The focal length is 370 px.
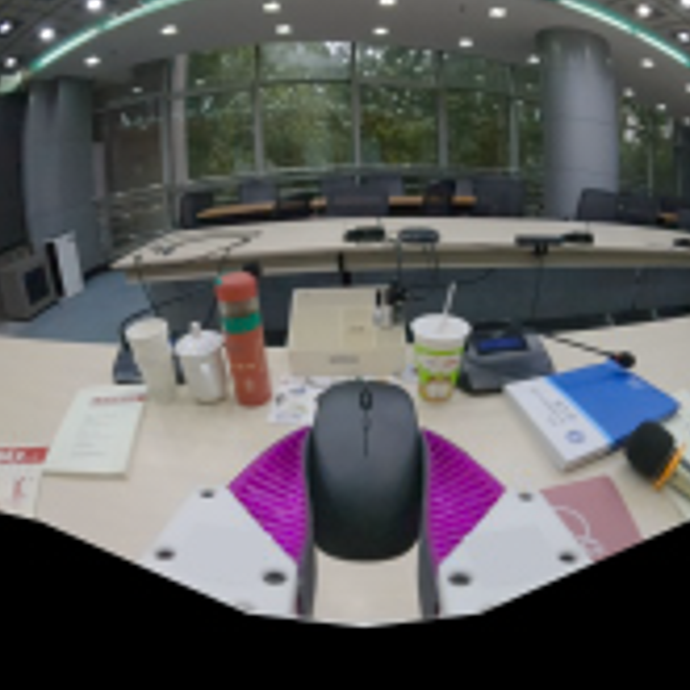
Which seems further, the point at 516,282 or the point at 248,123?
the point at 248,123

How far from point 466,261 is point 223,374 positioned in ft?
4.619

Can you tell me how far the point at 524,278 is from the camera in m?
2.122

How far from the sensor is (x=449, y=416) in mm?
570

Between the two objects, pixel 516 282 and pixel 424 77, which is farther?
pixel 424 77

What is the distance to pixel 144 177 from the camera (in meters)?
4.343

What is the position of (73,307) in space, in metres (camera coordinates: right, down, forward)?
(-2.980, -0.285, 3.147)

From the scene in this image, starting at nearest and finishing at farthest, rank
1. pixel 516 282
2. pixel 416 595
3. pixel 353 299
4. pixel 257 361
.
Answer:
pixel 416 595 → pixel 257 361 → pixel 353 299 → pixel 516 282

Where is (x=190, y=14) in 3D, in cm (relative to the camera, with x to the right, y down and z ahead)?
(-172.4, -332.3, 231.1)

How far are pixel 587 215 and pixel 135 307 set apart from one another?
178.67 inches

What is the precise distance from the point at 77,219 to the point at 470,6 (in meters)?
5.586

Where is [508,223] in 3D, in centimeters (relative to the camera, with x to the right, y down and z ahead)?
(109.4, -79.1, 218.5)

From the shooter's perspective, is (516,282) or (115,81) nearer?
(516,282)

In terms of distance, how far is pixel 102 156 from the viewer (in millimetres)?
4050

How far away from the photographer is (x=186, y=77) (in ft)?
12.474

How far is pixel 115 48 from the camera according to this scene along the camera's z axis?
8.266 ft

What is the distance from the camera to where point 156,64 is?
11.548 ft

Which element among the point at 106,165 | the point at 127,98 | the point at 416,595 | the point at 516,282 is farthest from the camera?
the point at 106,165

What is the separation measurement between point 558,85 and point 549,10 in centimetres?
96.7

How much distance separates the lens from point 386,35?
3436 mm

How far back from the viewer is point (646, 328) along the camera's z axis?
756 millimetres

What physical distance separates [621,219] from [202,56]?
6001 millimetres

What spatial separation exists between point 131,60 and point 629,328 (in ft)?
18.786
